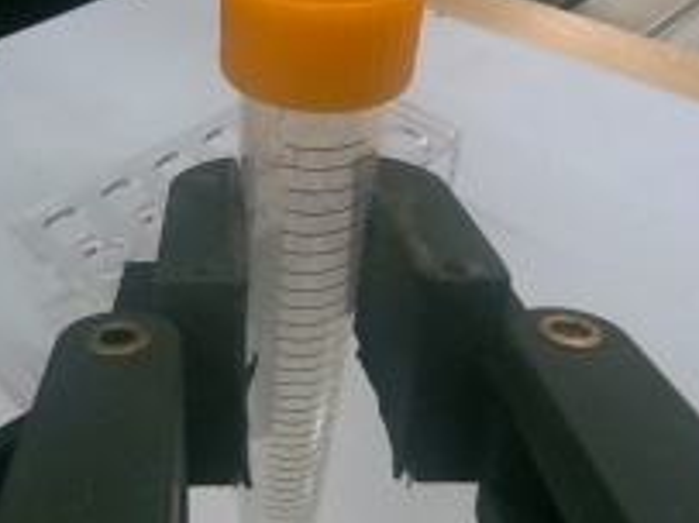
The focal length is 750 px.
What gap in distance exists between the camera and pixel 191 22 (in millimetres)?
509

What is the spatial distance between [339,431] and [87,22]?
371 mm

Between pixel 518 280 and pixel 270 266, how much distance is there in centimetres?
26.2

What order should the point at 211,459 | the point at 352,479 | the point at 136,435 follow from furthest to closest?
the point at 352,479
the point at 211,459
the point at 136,435

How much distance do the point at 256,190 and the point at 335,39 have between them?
0.070ft

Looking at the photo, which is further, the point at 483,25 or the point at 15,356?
the point at 483,25

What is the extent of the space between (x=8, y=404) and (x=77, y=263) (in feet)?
0.252

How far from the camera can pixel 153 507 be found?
52 mm

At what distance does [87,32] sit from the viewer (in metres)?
0.492

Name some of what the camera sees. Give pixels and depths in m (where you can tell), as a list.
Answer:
- upright clear tube (301, 318)
- orange cap (318, 15): 0.069 m

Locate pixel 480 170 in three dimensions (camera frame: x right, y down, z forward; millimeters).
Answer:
(66, -47, 396)

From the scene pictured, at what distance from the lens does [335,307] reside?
95 millimetres

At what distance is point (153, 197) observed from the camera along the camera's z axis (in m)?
0.261

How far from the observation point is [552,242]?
360 mm

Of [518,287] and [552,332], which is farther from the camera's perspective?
[518,287]

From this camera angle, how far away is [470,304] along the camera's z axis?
0.256 ft

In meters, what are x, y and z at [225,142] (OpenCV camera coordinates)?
(-0.050, -0.047, 0.292)

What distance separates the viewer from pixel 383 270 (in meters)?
0.089
